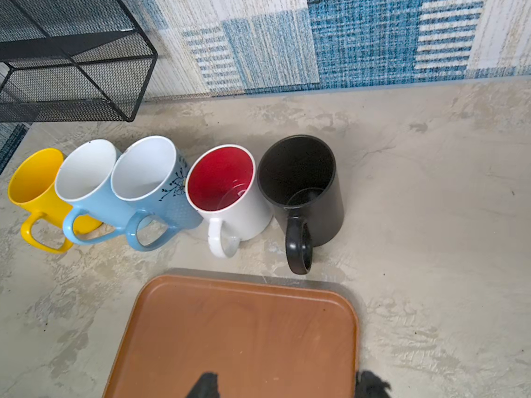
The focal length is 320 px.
Hit the light blue mug at pixel (85, 173) sideways toward the nearest side edge of the frame. Which way is that, left or right?
=> Left.
If the photo were rotated 180 degrees, would the black mug at pixel (296, 168) be to the right or left of the light blue mug at pixel (85, 173)?
=> Left.
